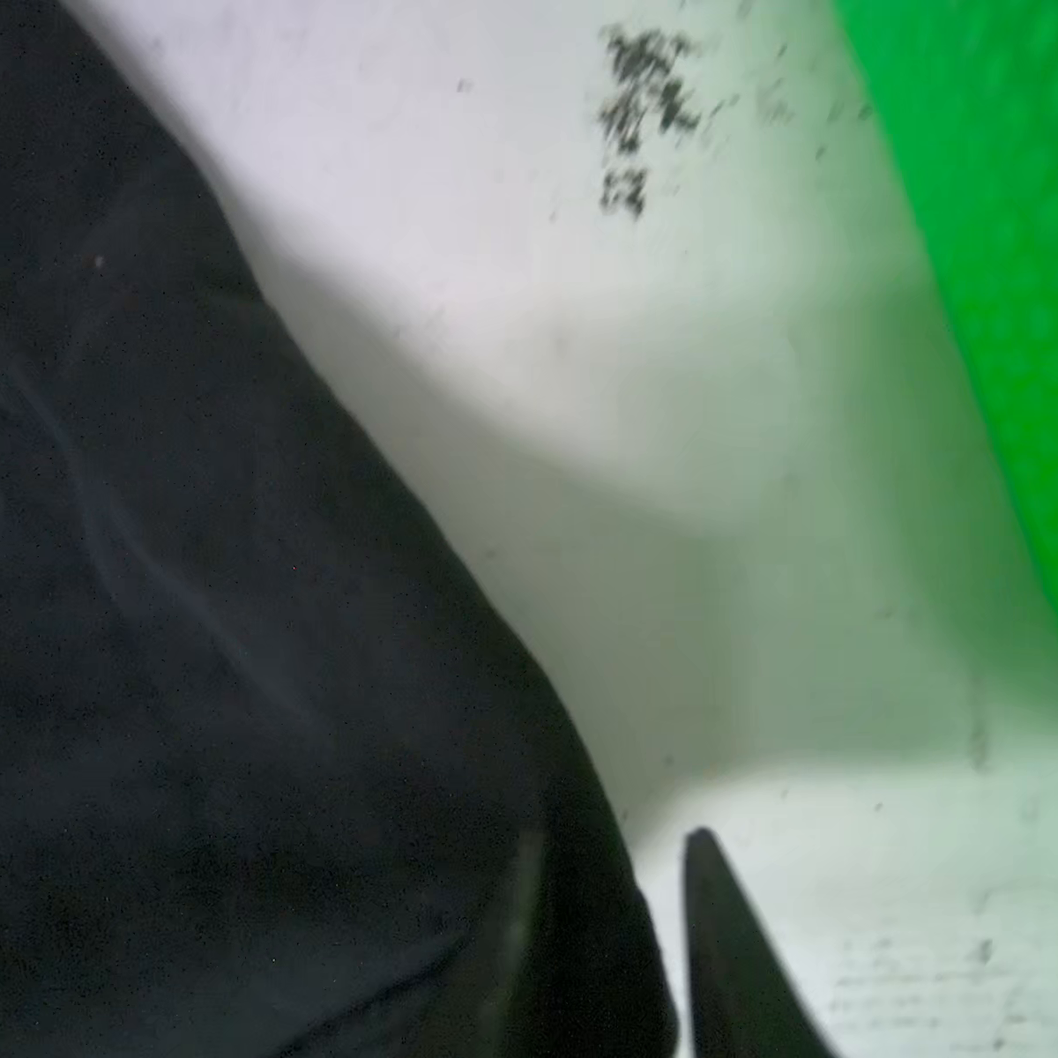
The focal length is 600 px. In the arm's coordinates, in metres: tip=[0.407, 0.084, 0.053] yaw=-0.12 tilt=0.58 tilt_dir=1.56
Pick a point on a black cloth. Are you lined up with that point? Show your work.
Black cloth: at (174, 740)
Going straight down, the gripper lands at: (620, 777)
Error right in the picture: about -0.094 m
Error up in the picture: about 0.010 m
Picture right, in the arm's axes = (cos(yaw), sin(yaw)) = (cos(-0.12), sin(-0.12)) = (0.993, -0.120)
Picture up, in the arm's axes = (-sin(yaw), cos(yaw)) = (0.120, 0.993)
Move = error right * picture right + error up * picture up = -0.094 * (0.993, -0.120) + 0.010 * (0.120, 0.993) = (-0.092, 0.021) m
Target = tip + move = (0.407, 0.084) + (-0.092, 0.021) = (0.315, 0.105) m
Length of the move = sqrt((-0.092)^2 + 0.021^2) = 0.094 m
Lined up (within 0.02 m)? 0.094 >= 0.02, so no
